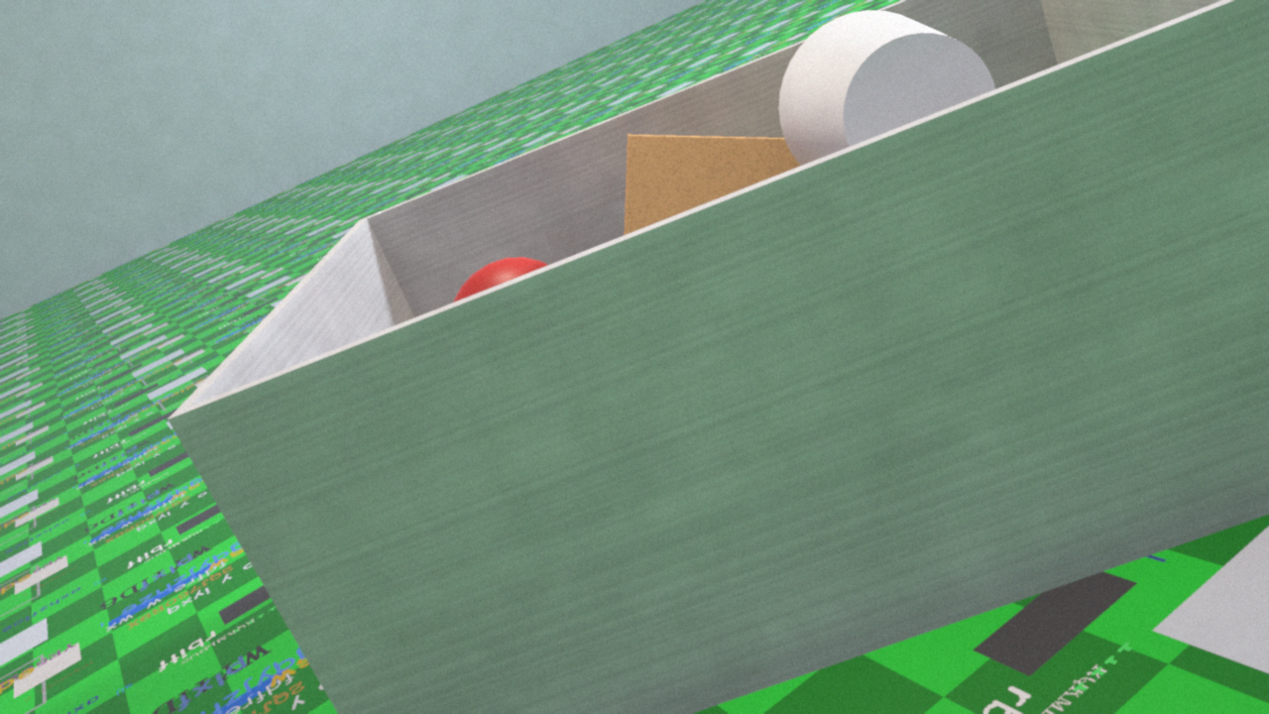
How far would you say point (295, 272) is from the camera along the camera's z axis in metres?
1.79

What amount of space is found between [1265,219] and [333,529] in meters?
0.31

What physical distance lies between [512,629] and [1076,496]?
197 mm

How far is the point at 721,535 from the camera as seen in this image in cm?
38.1

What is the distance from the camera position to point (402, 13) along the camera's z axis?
3.58m

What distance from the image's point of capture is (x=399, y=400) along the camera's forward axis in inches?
14.26

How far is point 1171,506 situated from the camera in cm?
38.2

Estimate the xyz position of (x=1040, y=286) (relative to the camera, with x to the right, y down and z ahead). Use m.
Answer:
(0.128, -0.022, 0.355)

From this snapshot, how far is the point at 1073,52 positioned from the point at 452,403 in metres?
0.41

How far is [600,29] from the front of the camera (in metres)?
3.92

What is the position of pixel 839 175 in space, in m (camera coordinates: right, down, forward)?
(0.062, -0.055, 0.342)

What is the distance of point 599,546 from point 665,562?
2.3 cm

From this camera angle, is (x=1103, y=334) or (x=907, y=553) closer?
(x=1103, y=334)

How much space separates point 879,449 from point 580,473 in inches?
3.90

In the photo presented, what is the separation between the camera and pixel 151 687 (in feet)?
1.96

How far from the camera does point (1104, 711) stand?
332 mm

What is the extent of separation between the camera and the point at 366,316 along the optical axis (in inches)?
22.62

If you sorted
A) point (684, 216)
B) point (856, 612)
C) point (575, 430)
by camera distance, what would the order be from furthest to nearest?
1. point (856, 612)
2. point (575, 430)
3. point (684, 216)

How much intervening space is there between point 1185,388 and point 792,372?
0.13 metres

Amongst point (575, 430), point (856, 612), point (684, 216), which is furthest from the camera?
point (856, 612)

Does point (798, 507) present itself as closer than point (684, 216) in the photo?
No

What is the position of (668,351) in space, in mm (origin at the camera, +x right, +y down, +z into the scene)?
(11, -2, 359)
